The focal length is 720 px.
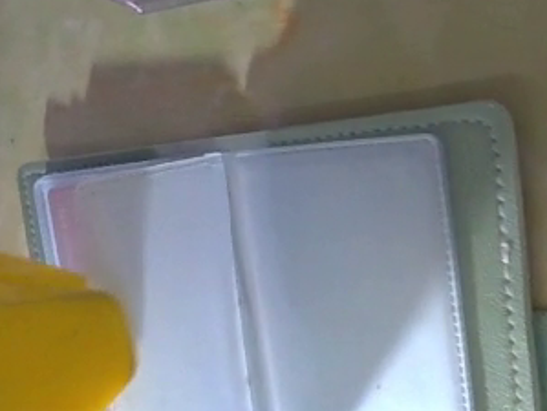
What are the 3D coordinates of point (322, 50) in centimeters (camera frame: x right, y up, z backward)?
(1.1, 3.4, -15.6)

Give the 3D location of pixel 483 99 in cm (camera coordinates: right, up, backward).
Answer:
(4.0, 2.0, -13.4)

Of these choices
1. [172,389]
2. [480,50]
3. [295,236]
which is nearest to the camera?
[480,50]

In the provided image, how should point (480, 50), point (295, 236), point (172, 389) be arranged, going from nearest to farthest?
point (480, 50), point (295, 236), point (172, 389)

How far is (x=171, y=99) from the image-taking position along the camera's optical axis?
0.622ft

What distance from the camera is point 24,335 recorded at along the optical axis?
103 millimetres

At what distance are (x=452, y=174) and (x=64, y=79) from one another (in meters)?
0.129

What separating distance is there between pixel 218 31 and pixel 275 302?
0.066 meters

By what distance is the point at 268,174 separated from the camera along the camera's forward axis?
0.530 ft

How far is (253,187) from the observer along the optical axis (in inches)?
6.49

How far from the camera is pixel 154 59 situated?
0.627ft

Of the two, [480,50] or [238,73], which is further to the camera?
[238,73]

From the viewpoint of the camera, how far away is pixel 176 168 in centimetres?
18.1

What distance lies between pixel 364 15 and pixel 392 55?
0.035 feet

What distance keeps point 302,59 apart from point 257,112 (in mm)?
19

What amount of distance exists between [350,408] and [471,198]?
0.183 ft

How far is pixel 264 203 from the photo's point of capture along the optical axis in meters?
0.163

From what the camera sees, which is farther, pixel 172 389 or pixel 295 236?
pixel 172 389

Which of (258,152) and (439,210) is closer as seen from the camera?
(439,210)

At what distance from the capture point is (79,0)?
0.678ft

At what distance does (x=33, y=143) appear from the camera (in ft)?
0.766

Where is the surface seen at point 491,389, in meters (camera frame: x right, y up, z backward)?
(0.045, -0.038, -0.142)

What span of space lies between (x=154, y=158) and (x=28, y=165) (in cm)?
5.9
